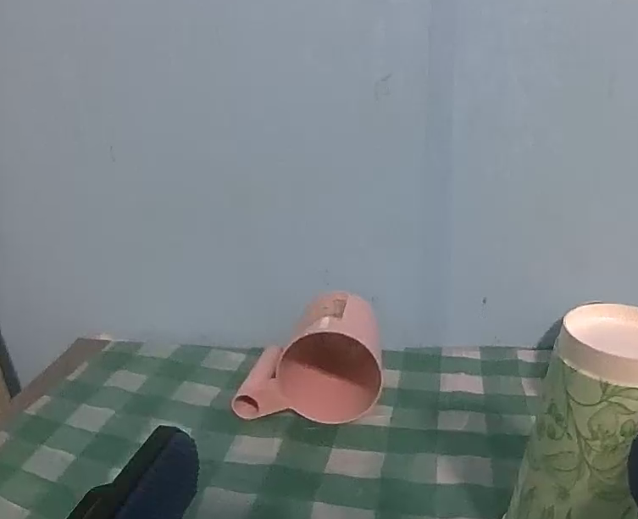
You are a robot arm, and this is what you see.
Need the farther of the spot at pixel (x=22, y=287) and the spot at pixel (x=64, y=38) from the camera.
The spot at pixel (x=22, y=287)

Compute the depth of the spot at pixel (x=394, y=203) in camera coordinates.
Around 416mm

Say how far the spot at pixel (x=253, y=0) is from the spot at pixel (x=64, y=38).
Around 183mm

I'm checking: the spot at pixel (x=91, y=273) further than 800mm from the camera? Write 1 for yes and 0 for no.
0

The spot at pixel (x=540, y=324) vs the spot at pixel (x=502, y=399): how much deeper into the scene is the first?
Around 69mm

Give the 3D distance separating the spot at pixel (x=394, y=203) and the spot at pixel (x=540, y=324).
Around 176mm

